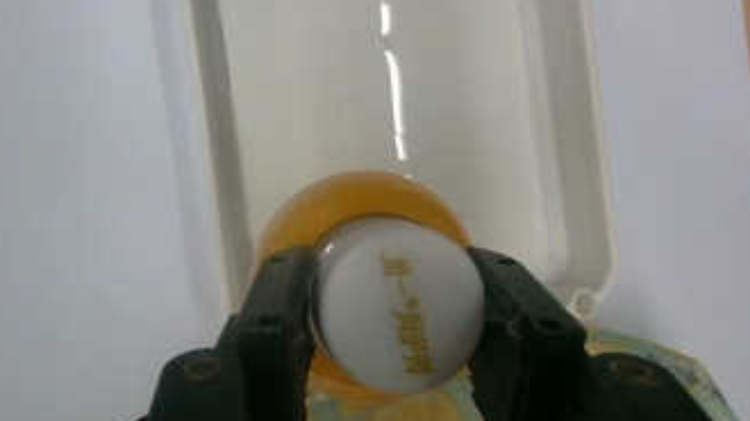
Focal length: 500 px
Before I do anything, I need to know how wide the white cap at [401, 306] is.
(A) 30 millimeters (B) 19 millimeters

A

